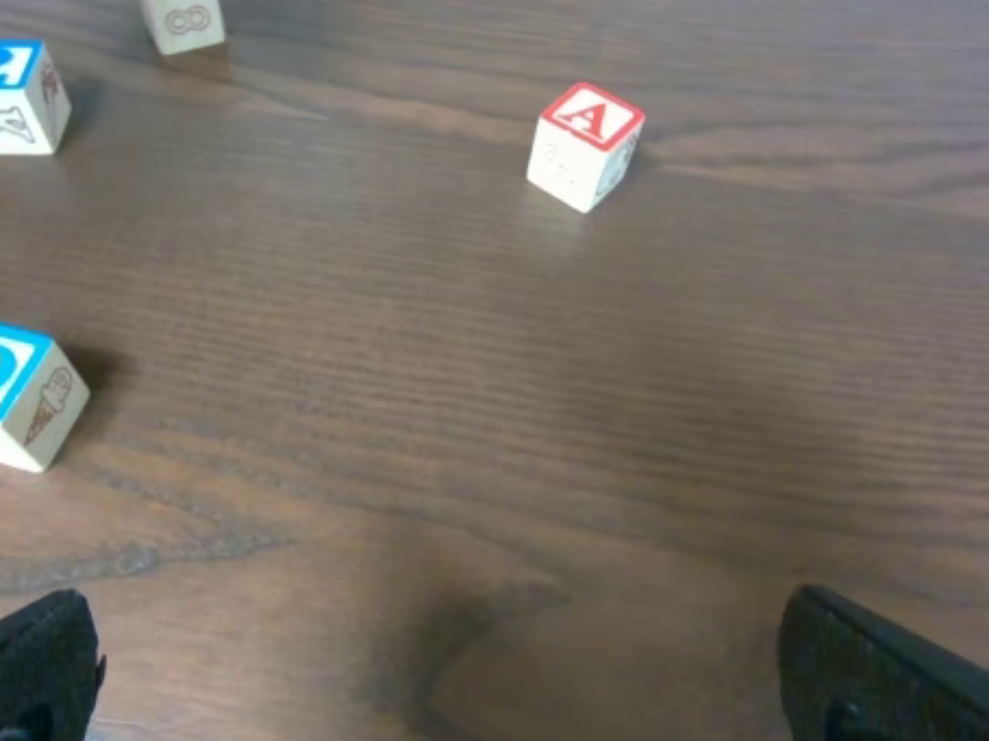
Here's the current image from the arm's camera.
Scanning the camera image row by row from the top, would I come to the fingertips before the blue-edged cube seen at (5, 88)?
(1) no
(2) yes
(1) no
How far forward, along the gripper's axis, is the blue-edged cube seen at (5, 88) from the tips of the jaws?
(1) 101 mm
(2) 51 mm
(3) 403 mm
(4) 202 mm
(4) 202 mm
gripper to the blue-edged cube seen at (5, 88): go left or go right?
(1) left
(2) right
(1) left
